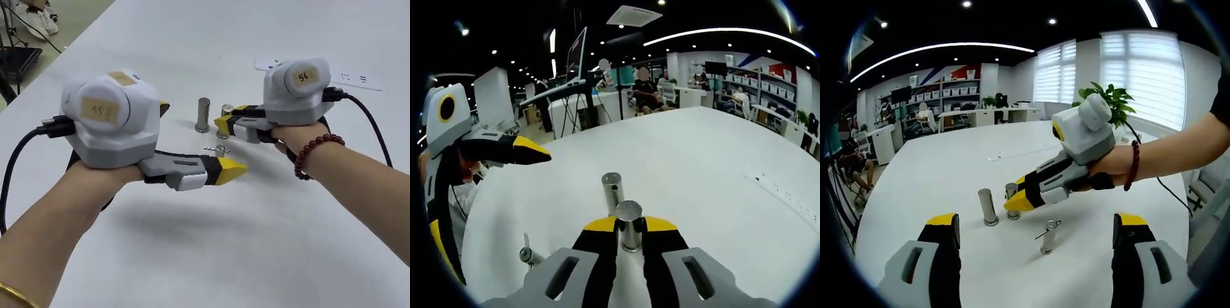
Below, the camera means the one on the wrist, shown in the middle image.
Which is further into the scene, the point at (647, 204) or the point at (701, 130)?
The point at (701, 130)
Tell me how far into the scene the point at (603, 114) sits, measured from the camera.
75.9 inches
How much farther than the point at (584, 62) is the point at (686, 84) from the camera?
174.1 inches
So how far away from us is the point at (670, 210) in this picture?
6.2 inches
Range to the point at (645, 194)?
7.4 inches
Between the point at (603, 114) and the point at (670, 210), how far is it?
76.3 inches
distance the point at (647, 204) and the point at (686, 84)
245.1 inches
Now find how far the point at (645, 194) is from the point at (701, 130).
12.9 inches
